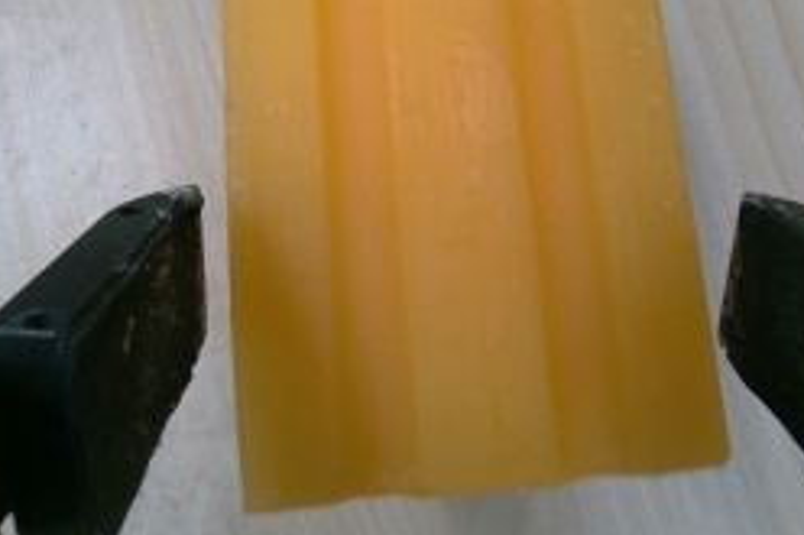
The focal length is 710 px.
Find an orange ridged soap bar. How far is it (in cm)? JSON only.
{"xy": [461, 160], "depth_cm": 10.5}
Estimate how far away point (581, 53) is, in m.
0.108
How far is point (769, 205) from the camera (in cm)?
8.8
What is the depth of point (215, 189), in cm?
19.1
